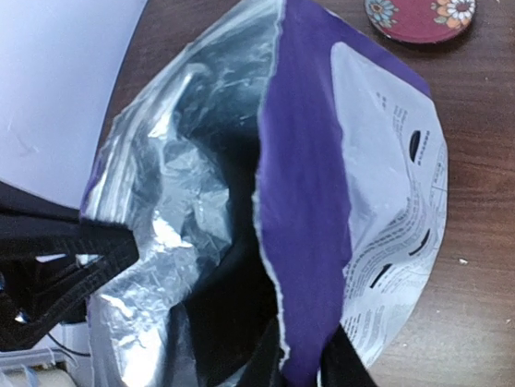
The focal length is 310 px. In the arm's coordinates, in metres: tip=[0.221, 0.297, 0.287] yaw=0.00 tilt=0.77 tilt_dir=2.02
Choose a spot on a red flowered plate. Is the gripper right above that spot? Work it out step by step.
Red flowered plate: at (419, 3)
Where the gripper would land: (397, 267)
Offset right in the picture ≈ 0.075 m
Offset up in the picture ≈ 0.347 m
Picture right, in the arm's axes = (cos(yaw), sin(yaw)) = (cos(0.00), sin(0.00)) = (1.000, 0.000)
Picture up, in the arm's axes = (-sin(yaw), cos(yaw)) = (0.000, 1.000)
Move = offset right × picture right + offset up × picture up = 0.075 × (1.000, 0.000) + 0.347 × (0.000, 1.000) = (0.075, 0.347) m
Goal = tip + move = (0.221, 0.297) + (0.075, 0.347) = (0.296, 0.644) m
Distance to move = √(0.075² + 0.347²) = 0.355 m
Lined up (within 0.02 m)? 0.355 ≥ 0.02, so no
